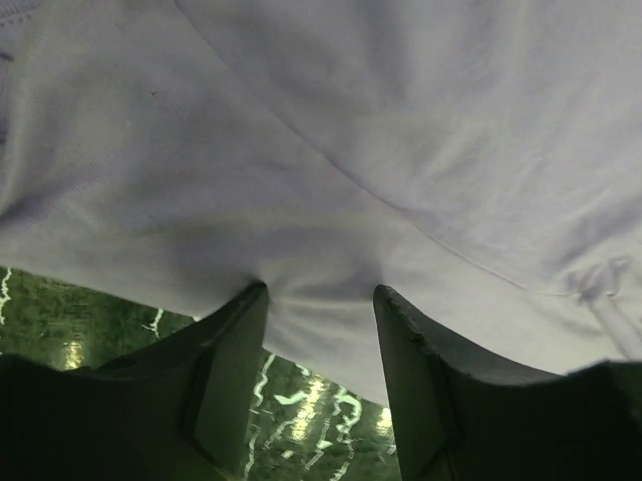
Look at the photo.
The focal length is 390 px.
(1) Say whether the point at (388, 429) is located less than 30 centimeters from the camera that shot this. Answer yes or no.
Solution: yes
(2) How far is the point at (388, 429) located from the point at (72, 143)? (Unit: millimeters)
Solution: 215
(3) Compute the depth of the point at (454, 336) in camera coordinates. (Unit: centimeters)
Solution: 9.5
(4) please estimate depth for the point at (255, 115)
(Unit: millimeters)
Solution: 122
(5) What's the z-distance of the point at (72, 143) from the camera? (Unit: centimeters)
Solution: 11.1
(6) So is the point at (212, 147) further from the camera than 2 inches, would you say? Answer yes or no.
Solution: yes
